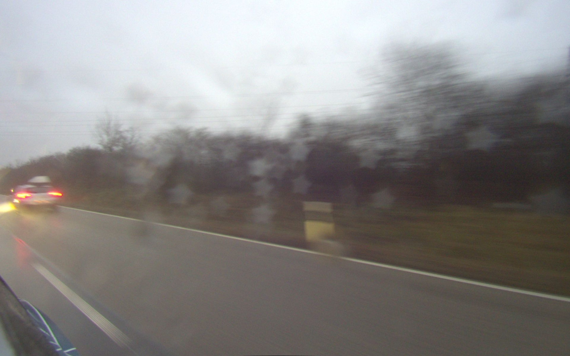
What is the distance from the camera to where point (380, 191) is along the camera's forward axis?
9959 millimetres

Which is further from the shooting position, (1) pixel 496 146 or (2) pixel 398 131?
(2) pixel 398 131

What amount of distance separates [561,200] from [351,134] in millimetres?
6686

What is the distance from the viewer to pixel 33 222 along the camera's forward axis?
11.7 meters

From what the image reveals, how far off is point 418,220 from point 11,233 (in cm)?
1212

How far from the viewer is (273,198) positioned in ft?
40.6

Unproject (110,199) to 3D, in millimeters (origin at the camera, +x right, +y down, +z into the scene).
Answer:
(-12985, 1660, 22611)

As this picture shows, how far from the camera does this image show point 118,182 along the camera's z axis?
26079mm

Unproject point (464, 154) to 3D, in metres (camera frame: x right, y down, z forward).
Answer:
(5.27, -0.62, 8.48)

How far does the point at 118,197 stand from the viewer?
22599 millimetres

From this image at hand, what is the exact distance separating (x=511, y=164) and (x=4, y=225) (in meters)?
16.9

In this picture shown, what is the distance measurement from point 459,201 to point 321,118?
6.47m

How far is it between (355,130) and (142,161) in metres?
18.6

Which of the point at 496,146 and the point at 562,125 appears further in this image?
the point at 496,146

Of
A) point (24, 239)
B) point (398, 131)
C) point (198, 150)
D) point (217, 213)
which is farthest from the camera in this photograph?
point (198, 150)

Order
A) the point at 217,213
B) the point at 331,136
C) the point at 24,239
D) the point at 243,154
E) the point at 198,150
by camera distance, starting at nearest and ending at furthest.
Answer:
1. the point at 24,239
2. the point at 331,136
3. the point at 217,213
4. the point at 243,154
5. the point at 198,150

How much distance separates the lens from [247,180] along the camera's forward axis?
14559mm

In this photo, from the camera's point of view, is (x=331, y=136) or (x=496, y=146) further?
(x=331, y=136)

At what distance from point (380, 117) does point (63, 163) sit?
46793mm

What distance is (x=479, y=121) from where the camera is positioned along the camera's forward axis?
333 inches

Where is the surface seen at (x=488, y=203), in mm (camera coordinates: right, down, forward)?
(5443, 685, 7760)

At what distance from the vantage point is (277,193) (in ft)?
41.7

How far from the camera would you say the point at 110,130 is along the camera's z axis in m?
26.6
